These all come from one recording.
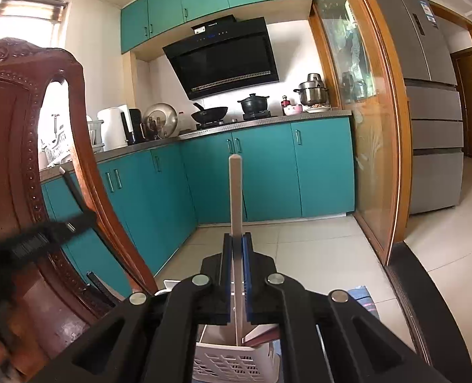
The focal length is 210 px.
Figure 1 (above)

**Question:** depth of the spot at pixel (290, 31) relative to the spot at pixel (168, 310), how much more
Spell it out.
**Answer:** One hundred thirty-eight centimetres

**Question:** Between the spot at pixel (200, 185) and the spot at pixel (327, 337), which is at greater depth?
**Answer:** The spot at pixel (200, 185)

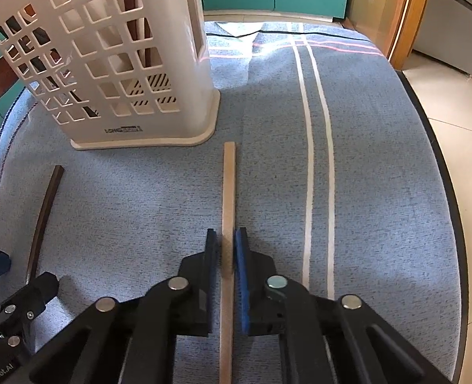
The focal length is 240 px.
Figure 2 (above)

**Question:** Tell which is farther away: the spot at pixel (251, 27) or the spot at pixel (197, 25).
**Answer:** The spot at pixel (251, 27)

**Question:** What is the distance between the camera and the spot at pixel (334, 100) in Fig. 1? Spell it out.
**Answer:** One hundred forty-five centimetres

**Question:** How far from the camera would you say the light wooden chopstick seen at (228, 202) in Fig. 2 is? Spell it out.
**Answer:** Fourteen centimetres

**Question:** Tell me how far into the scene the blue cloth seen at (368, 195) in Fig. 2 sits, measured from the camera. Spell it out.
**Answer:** Thirteen centimetres

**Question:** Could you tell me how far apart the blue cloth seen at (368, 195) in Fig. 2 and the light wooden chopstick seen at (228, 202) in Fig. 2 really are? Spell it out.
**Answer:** Eight centimetres

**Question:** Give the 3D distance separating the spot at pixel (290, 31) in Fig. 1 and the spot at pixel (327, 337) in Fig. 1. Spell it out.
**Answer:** Two hundred thirteen centimetres

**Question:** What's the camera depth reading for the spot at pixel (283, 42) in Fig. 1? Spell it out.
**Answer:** One hundred forty-nine centimetres

